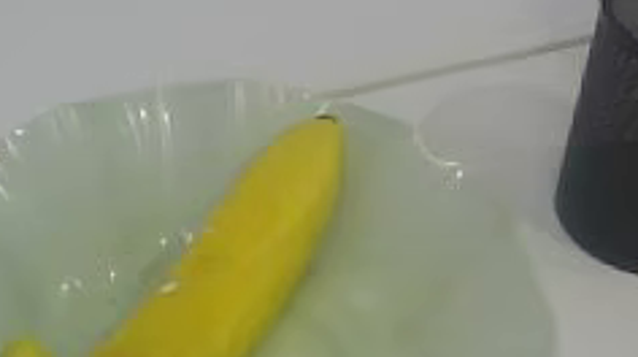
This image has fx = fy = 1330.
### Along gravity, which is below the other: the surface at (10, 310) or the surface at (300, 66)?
surface at (300, 66)

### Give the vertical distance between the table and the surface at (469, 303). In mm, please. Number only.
32

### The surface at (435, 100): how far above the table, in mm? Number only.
0

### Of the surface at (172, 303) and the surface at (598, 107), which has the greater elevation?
surface at (598, 107)

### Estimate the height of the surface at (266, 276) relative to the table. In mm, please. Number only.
35

